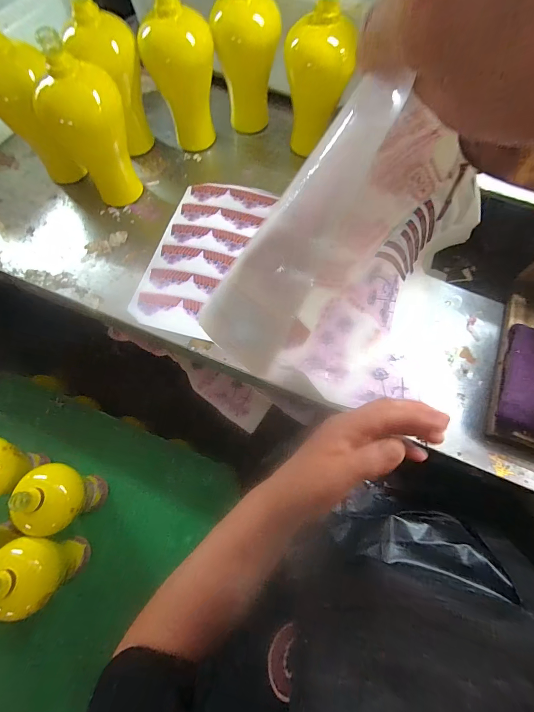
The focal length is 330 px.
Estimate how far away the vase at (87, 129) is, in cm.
48.8
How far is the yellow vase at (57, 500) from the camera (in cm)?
59.7
